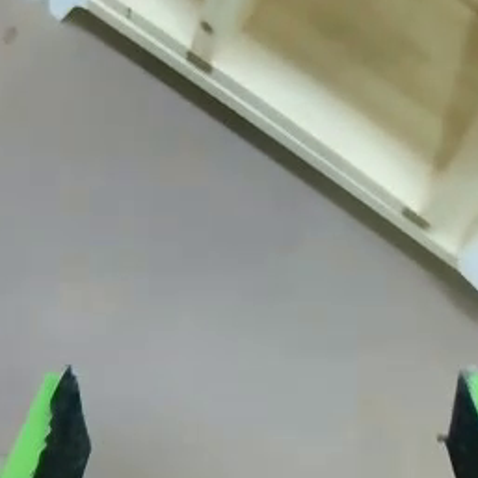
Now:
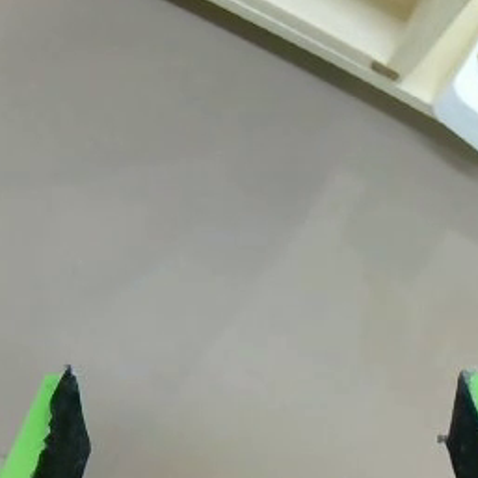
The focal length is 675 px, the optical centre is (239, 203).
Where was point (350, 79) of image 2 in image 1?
[376, 218]
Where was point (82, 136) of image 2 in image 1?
[98, 242]
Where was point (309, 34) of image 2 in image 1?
[346, 171]
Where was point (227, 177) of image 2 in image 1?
[242, 304]
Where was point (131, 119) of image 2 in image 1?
[150, 231]
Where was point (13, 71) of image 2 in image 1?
[33, 160]
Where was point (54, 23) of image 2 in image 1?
[81, 114]
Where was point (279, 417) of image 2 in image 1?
out of view
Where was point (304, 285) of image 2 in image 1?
[305, 421]
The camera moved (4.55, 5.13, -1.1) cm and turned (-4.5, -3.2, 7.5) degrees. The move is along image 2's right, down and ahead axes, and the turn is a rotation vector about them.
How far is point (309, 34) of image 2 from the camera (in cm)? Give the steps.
In image 1: (346, 171)
Lens distortion: small
With the camera's turn undone = (346, 171) rotated by (4.5, 3.2, -7.5) degrees = (377, 101)
Disparity in x = 377 - 309 = 68 px
Pixels from centre = 377 - 239 = 138 px
Depth = (focal length * move right - pixels from centre * move ahead) / disparity = (675 * 4.55 - 138 * (-1.1)) / 68 = (3071.25 - (-151.8)) / 68 = 3223.05 / 68 = 47.4 cm
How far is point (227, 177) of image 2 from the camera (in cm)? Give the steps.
In image 1: (242, 304)
Lens distortion: small
With the camera's turn undone = (242, 304) rotated by (4.5, 3.2, -7.5) degrees = (289, 247)
Disparity in y = 247 - 177 = 70 px
Pixels from centre = 247 - 203 = 44 px
Depth = (focal length * move down - pixels from centre * move ahead) / disparity = (675 * 5.13 - 44 * (-1.1)) / 70 = (3462.75 - (-48.4)) / 70 = 3511.15 / 70 = 50.2 cm
